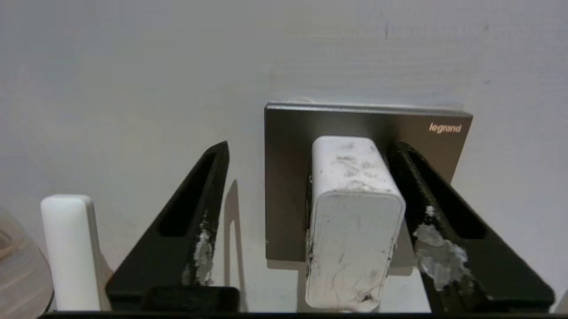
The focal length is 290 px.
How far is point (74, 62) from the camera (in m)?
0.129
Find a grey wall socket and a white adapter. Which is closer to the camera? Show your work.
Grey wall socket: at (289, 177), depth ≈ 14.1 cm
White adapter: at (355, 221), depth ≈ 9.3 cm
Compare the depths: 9.3 < 14.1
Answer: white adapter
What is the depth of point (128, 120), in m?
0.141
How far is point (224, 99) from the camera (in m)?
0.134
